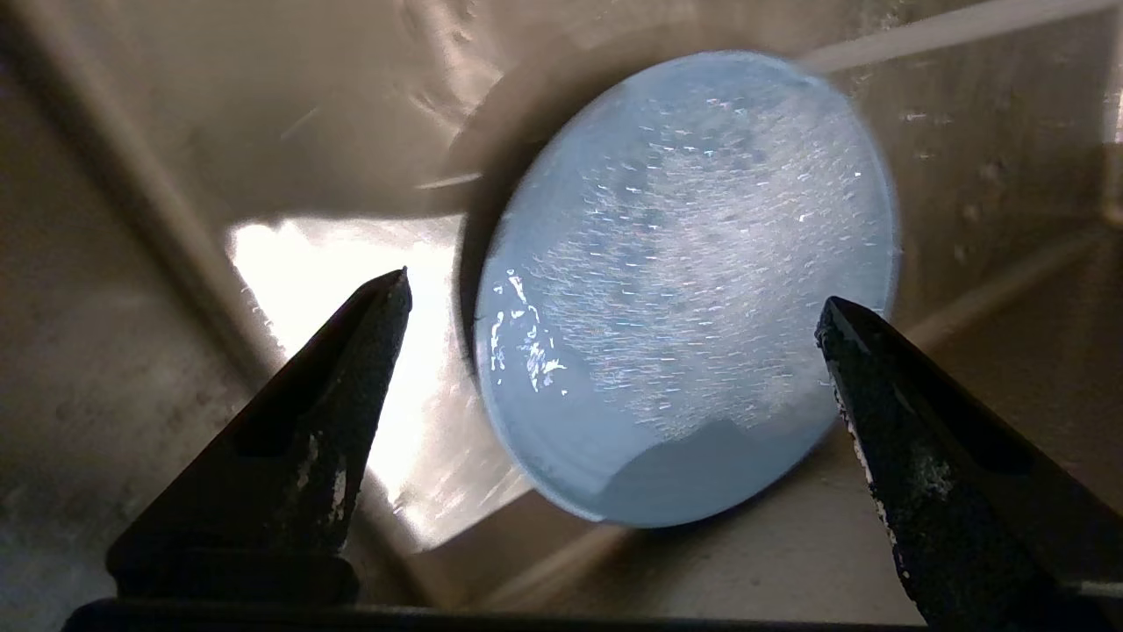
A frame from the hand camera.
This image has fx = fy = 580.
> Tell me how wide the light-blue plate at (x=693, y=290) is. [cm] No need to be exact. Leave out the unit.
20
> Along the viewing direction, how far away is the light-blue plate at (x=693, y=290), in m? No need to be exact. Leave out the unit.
0.24
